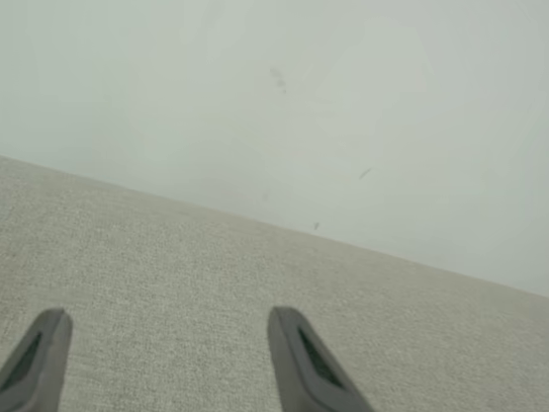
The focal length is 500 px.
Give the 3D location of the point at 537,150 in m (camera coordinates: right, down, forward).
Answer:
(0.351, -0.073, 0.778)

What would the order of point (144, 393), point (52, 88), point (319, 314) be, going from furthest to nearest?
1. point (52, 88)
2. point (319, 314)
3. point (144, 393)

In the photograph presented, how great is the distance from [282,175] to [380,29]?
0.21 meters

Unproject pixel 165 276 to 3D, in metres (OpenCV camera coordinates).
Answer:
(-0.064, 0.042, 0.289)

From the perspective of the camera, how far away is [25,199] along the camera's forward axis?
321 millimetres

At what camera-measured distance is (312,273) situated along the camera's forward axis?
36.8cm

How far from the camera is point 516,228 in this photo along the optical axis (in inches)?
32.95

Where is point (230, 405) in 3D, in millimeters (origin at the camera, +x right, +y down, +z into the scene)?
(-19, 89, 217)

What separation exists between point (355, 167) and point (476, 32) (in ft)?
0.69

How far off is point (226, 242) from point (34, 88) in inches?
15.31

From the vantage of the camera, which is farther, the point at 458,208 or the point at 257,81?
the point at 458,208

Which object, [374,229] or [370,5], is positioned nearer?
[370,5]

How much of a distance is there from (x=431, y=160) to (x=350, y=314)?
0.47 metres

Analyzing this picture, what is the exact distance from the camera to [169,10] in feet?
1.93

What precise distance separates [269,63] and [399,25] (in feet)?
0.52

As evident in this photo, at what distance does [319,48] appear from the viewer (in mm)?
648

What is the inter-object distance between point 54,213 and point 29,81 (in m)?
0.35

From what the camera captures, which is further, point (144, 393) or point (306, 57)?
point (306, 57)

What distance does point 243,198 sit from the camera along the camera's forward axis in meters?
0.72

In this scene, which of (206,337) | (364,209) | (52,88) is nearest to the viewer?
(206,337)

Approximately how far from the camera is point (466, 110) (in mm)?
727

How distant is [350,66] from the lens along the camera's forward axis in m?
0.67

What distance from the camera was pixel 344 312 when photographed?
328 millimetres
